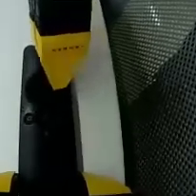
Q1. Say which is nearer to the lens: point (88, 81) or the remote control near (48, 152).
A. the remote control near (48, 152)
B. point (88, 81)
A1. A.

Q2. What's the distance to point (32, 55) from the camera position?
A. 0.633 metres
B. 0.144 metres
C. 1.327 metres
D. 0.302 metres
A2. B.

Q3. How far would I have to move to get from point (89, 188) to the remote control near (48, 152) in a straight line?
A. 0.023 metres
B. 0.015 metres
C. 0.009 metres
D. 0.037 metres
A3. D.

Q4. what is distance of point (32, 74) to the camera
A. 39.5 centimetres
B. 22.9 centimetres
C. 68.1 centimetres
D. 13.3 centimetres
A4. D.

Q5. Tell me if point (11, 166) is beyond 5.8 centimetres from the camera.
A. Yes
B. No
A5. A.

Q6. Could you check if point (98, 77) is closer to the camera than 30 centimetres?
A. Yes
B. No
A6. A.

